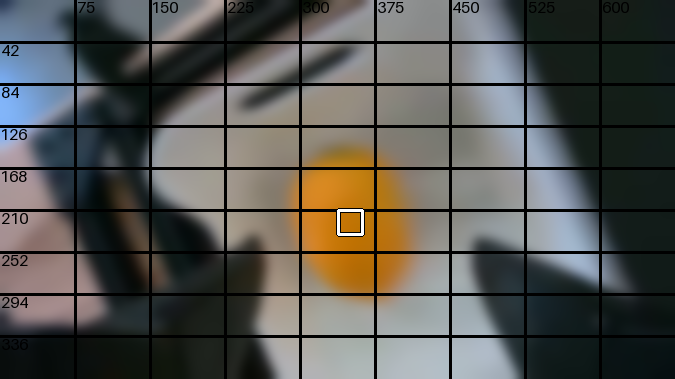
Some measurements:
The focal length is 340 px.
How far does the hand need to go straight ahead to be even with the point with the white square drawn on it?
51 mm
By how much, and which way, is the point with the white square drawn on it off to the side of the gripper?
left: 5 mm
